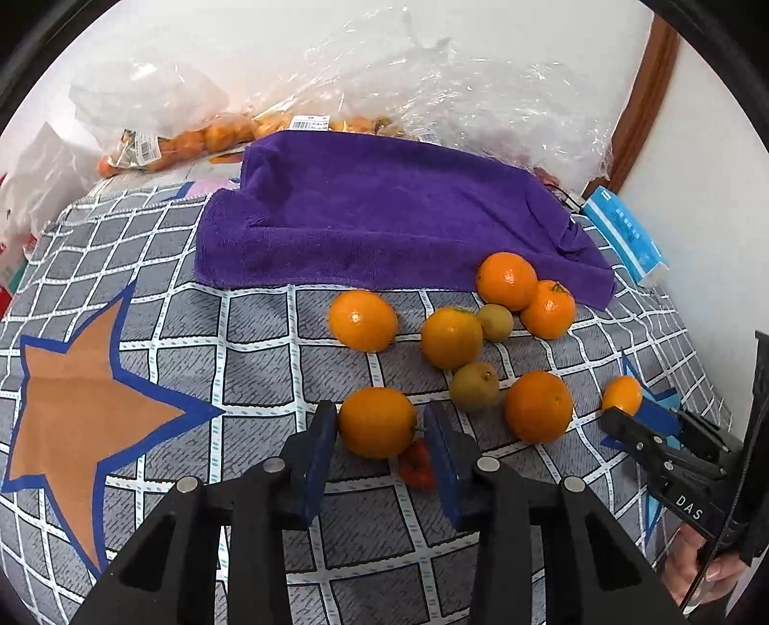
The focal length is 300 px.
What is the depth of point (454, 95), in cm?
28.2
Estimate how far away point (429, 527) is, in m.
0.107
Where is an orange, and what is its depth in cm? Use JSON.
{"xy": [376, 422], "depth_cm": 10.9}
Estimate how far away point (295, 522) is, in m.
0.061
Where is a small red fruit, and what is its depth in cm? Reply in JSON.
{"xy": [417, 467], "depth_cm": 11.4}
